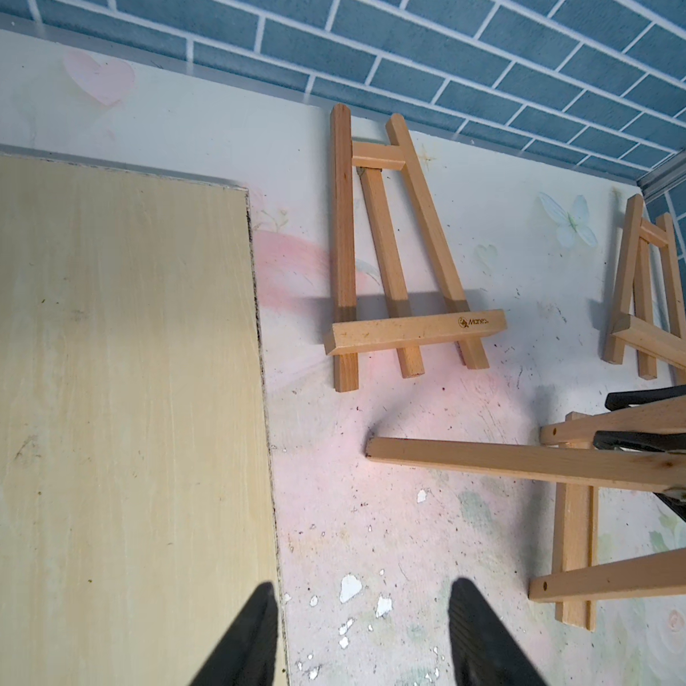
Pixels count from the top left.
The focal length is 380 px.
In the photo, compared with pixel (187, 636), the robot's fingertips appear higher.
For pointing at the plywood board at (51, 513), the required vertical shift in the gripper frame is down.
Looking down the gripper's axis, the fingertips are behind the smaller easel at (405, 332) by 26 cm.
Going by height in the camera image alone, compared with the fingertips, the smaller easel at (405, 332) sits higher.
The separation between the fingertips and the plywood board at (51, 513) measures 25 cm.
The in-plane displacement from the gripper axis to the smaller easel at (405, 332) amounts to 4 cm to the right and 4 cm down.
